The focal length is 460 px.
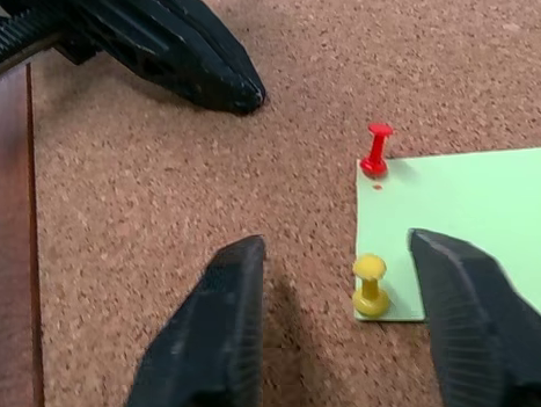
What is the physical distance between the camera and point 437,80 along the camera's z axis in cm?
14.9

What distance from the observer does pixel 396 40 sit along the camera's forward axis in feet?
0.554

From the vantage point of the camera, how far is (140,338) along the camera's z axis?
108 mm

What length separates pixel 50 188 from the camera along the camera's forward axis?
149 mm

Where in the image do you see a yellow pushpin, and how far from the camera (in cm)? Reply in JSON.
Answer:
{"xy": [368, 284], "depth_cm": 9.4}

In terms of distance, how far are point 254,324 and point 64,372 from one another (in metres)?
0.054

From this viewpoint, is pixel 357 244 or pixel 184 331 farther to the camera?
pixel 357 244

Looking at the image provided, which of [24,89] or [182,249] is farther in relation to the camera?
[24,89]

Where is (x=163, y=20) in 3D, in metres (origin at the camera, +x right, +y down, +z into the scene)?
(-0.034, -0.060, 0.149)

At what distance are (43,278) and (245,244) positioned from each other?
6.5 centimetres

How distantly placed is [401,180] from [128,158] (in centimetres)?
8.7

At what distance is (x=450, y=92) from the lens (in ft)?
0.472

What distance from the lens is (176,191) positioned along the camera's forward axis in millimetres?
137

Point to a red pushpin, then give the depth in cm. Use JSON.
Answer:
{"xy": [375, 149], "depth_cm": 12.1}

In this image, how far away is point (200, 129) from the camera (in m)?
0.155

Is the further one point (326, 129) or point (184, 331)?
point (326, 129)

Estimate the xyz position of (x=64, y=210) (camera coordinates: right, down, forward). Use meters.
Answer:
(-0.062, 0.002, 0.141)

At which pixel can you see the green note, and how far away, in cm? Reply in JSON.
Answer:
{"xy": [504, 233], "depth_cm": 10.7}

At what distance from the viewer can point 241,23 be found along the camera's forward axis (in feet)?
0.651

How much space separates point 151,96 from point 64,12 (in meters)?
0.041
